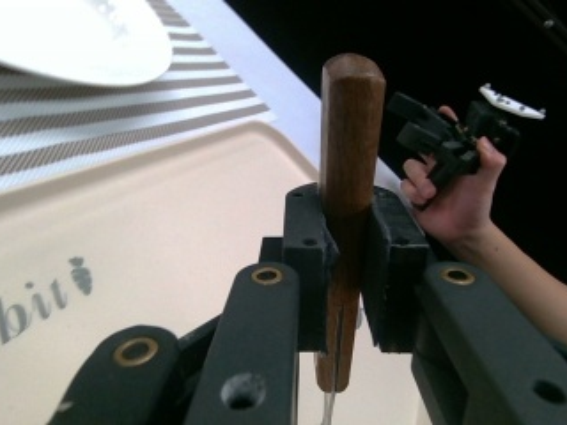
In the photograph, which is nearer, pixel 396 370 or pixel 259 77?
pixel 396 370

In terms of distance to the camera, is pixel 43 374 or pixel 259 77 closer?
pixel 43 374

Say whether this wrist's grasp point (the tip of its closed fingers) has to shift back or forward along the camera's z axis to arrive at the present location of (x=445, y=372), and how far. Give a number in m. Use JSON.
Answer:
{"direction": "back", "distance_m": 0.042}

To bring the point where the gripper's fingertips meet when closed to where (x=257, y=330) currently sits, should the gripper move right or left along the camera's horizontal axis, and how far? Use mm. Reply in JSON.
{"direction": "left", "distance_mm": 18}

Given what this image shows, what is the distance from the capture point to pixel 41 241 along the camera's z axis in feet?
0.60

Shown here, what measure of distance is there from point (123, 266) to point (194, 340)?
149 millimetres

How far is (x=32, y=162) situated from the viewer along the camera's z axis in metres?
0.21

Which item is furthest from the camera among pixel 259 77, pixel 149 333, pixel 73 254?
pixel 259 77

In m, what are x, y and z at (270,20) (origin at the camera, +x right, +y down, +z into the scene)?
(-0.040, -0.592, 1.183)

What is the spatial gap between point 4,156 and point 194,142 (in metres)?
0.12

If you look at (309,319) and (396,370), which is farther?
(396,370)

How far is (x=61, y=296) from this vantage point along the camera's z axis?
0.570 feet

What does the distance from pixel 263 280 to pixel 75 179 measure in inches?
6.83

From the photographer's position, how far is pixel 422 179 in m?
0.47

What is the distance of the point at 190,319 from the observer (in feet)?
0.68

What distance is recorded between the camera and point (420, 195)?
18.86 inches

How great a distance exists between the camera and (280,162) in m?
0.38

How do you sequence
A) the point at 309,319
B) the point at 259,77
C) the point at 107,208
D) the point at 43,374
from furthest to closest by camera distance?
the point at 259,77 > the point at 107,208 > the point at 43,374 > the point at 309,319

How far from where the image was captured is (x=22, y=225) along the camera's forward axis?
182 mm

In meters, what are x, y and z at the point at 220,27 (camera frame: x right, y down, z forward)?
(-0.084, -0.250, 0.521)

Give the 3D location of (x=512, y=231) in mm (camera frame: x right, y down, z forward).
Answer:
(706, 57, 1148)

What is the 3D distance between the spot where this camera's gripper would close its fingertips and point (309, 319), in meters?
0.03

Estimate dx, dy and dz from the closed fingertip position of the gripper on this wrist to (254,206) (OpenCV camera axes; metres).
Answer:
(-0.037, -0.012, 0.192)

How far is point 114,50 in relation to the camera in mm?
296

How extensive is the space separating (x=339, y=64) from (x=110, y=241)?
0.17 m

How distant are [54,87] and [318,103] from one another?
1.241ft

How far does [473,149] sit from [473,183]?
3.9 cm
